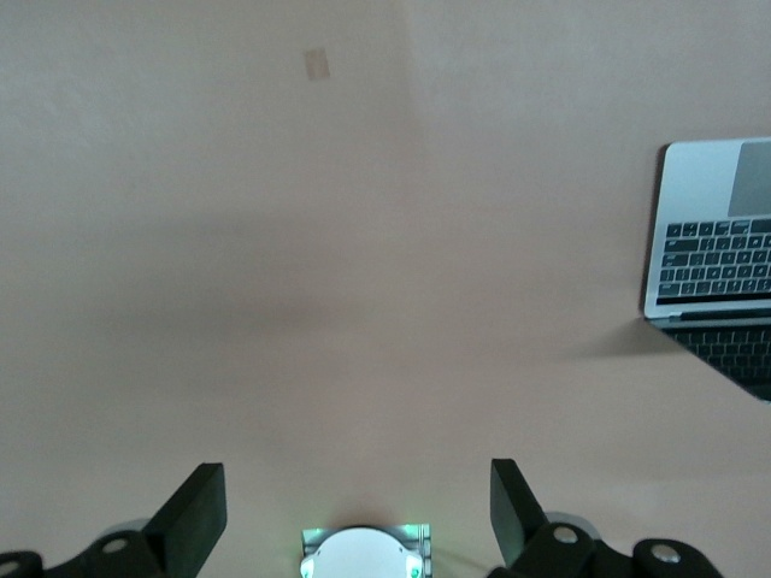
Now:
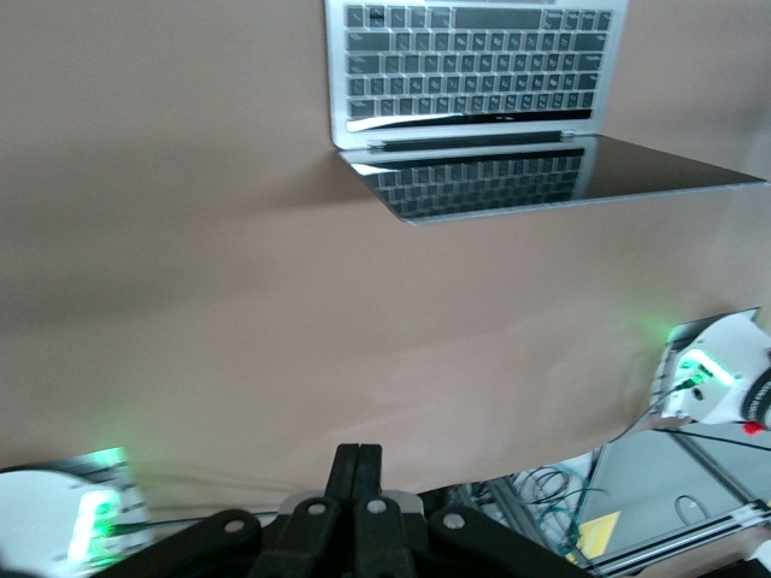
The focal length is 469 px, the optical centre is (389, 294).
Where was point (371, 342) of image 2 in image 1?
[641, 468]
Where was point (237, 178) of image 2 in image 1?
[566, 335]
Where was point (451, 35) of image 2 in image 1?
[747, 238]
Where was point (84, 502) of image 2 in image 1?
[407, 563]
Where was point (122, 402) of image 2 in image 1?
[442, 489]
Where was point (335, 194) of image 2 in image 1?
[634, 348]
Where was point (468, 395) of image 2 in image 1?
[726, 532]
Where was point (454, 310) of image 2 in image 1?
[721, 449]
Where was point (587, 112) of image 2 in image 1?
out of view
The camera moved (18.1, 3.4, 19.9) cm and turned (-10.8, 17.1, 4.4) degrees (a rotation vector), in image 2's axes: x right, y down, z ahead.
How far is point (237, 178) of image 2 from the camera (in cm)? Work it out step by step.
Match in image 1: (566, 335)
Lens distortion: small
Without the rotation = (566, 335) rotated by (10.8, -17.1, -4.4) degrees = (418, 238)
Parallax in x = 418 - 237 = 181 px
Pixels from centre = 418 - 389 = 29 px
Depth = (focal length * move right - pixels from centre * move ahead) / parallax = (469 * 18.1 - 29 * 19.9) / 181 = (8488.9 - 577.1) / 181 = 7911.8 / 181 = 43.7 cm
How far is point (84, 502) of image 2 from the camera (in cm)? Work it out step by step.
Match in image 1: (407, 563)
Lens distortion: small
Without the rotation = (407, 563) rotated by (10.8, -17.1, -4.4) degrees = (285, 464)
Parallax in x = 285 - 84 = 201 px
Pixels from centre = 285 - 389 = -104 px
Depth = (focal length * move right - pixels from centre * move ahead) / parallax = (469 * 18.1 - (-104) * 19.9) / 201 = (8488.9 - (-2069.6)) / 201 = 10558.5 / 201 = 52.5 cm
